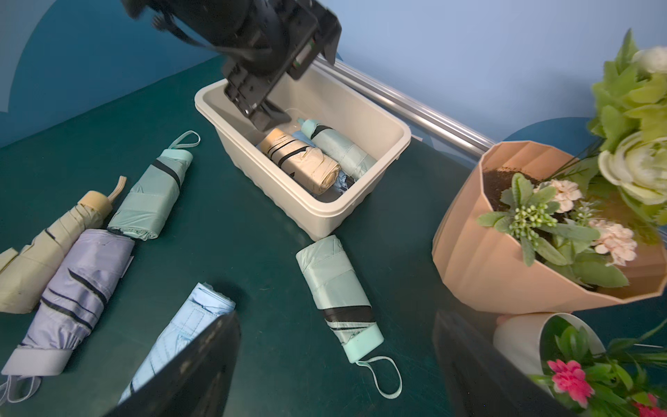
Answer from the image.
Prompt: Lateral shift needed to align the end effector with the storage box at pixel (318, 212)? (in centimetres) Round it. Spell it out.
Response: two centimetres to the left

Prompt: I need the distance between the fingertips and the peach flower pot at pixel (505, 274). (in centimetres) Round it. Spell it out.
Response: twenty-six centimetres

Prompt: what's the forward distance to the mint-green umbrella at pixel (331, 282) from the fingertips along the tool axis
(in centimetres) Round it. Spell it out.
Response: nineteen centimetres

